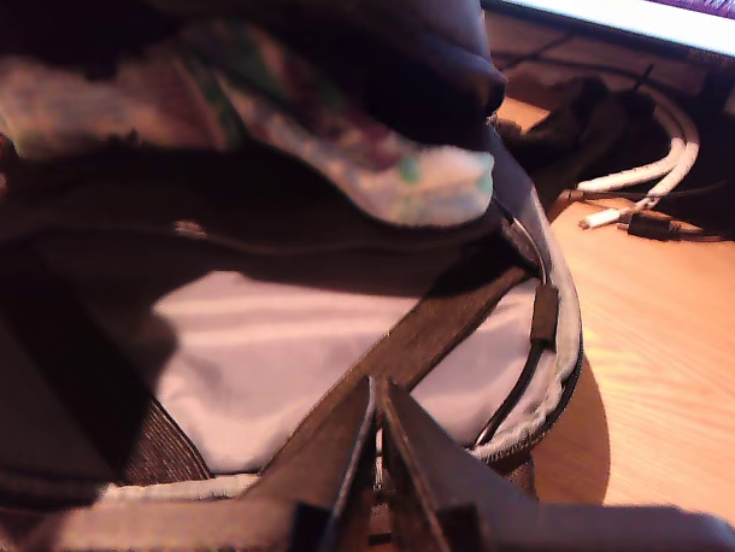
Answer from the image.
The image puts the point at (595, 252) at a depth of 17.5 in.
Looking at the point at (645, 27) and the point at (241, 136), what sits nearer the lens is the point at (241, 136).
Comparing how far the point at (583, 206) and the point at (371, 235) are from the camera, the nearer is the point at (371, 235).
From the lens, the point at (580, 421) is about 13.5 in away.
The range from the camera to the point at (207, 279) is 10.1 in.
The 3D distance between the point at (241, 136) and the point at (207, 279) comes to 2.7 in.
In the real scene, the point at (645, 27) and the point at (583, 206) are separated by 5.8 in, point to point.
